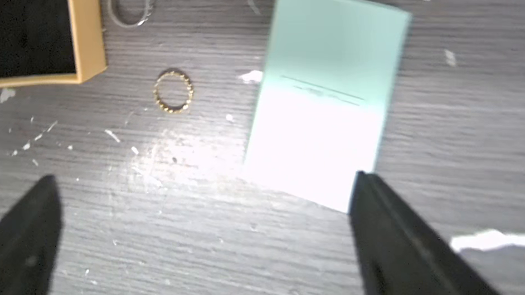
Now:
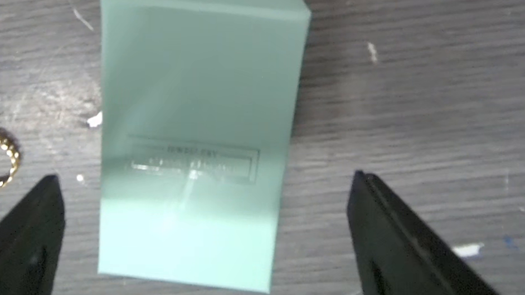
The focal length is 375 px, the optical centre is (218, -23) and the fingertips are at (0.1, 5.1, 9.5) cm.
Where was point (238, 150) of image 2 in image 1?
[352, 98]
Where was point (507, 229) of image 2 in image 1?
out of view
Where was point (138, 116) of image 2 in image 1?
[289, 65]
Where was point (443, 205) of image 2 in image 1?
[504, 193]
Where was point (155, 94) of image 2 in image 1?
[304, 51]
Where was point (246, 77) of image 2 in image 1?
[364, 48]
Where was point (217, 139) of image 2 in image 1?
[339, 88]
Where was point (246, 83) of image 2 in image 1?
[363, 53]
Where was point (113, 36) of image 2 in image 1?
[284, 10]
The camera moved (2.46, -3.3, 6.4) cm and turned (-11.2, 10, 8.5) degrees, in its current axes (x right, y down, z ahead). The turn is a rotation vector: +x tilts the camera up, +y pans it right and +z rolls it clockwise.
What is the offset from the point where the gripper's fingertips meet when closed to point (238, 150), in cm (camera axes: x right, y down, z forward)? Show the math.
Match in image 1: (352, 98)
Lens distortion: small
Without the rotation = (352, 98) rotated by (11.2, -10, -8.5) degrees = (288, 3)
Disparity in y = 3 - 150 = -147 px
Pixels from centre = 3 - (-23) = 26 px
Depth = (focal length × move down - pixels from centre × move ahead) / disparity = (375 × (-3.3) - 26 × 6.4) / (-147) = (-1237.5 - 166.4) / (-147) = -1403.9 / (-147) = 9.6 cm
Right of the camera ≈ 0.5 cm
Down from the camera ≈ 4.1 cm
Offset = (right, down, depth) - fingertips = (0.5, 4.1, 9.6) - (0.1, 5.1, 9.5) = (0.4, -1.0, 0.1) cm
Would the fingertips close on that exact spot? yes
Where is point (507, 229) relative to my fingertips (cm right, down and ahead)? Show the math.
Match in image 1: out of view, so can't triangulate
Depth ≈ 11.6 cm
Right of the camera ≈ 9.0 cm
Down from the camera ≈ 7.3 cm
Offset = (right, down, depth) - fingertips = (9.0, 7.3, 11.6) - (0.1, 5.1, 9.5) = (8.9, 2.2, 2.1) cm
Would the fingertips close on that exact spot? no
